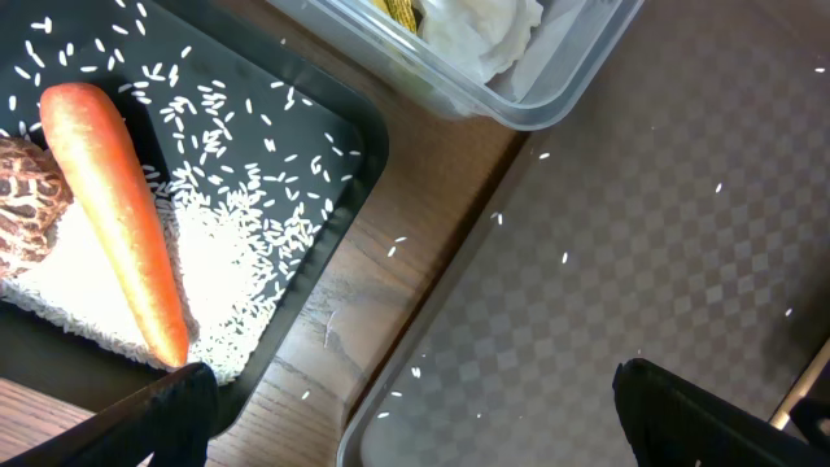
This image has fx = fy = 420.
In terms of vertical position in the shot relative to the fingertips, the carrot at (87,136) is further up.
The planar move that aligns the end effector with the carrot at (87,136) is 146 mm left and 30 mm up.
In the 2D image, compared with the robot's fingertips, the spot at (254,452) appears lower.
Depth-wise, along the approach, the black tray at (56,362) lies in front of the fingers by 86 mm.
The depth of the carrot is 184 mm.
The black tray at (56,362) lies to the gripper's left.
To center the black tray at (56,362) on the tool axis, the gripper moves 179 mm left and 76 mm down.
